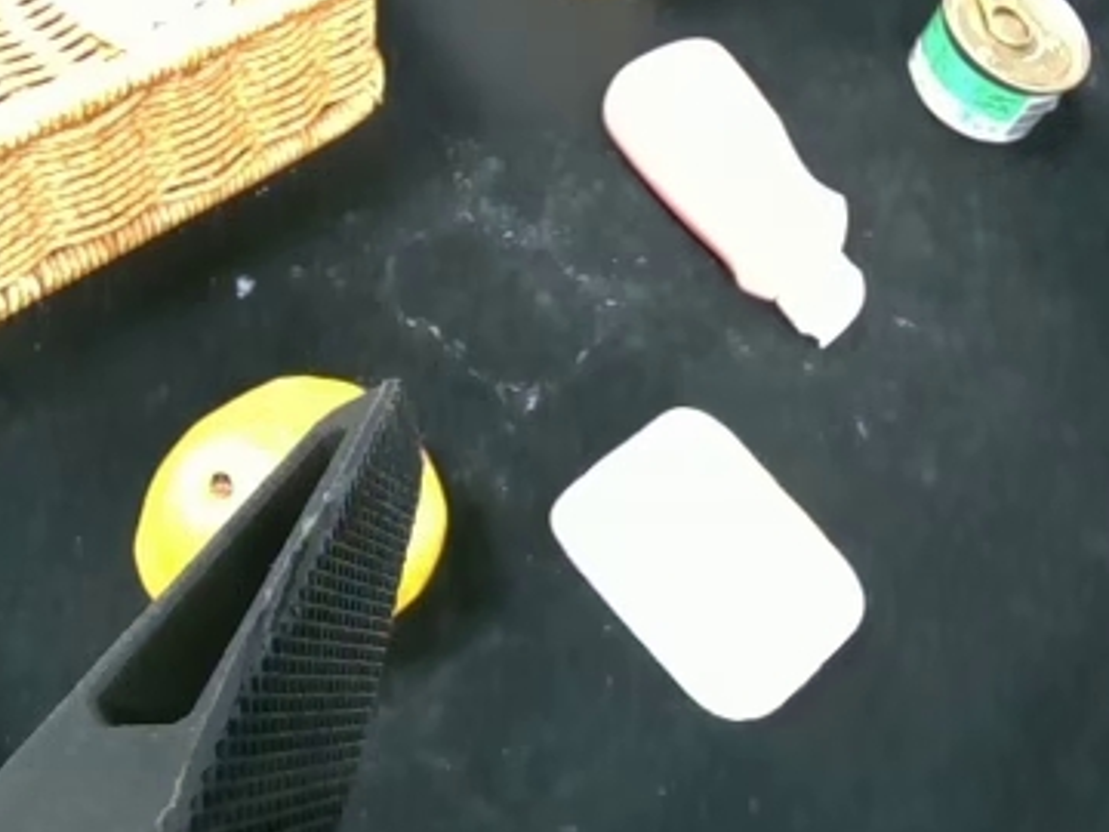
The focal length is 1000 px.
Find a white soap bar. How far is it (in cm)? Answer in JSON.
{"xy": [694, 543], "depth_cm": 29.4}
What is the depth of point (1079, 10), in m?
0.468
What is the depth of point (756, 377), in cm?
33.6
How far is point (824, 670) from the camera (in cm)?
30.2
